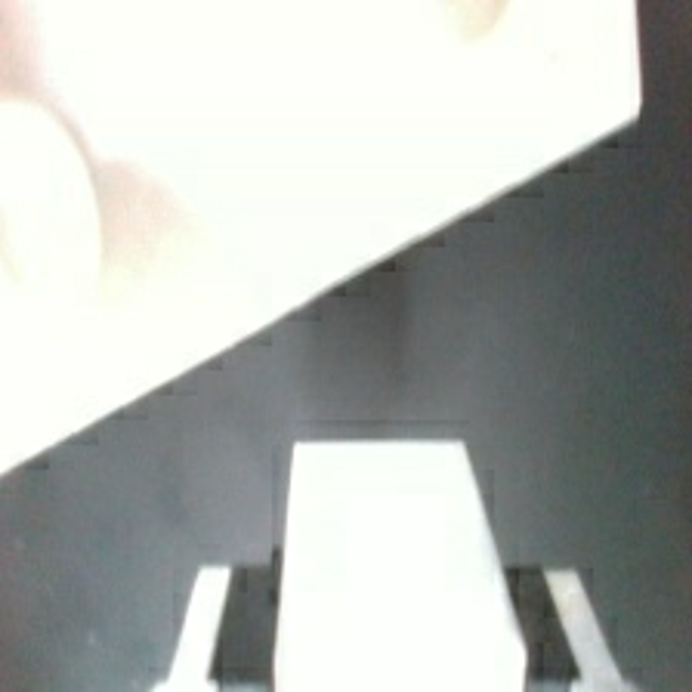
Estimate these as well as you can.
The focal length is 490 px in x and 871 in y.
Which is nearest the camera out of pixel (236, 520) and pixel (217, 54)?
pixel (217, 54)

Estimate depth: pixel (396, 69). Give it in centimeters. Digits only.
12.2

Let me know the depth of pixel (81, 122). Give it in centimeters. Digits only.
12.4

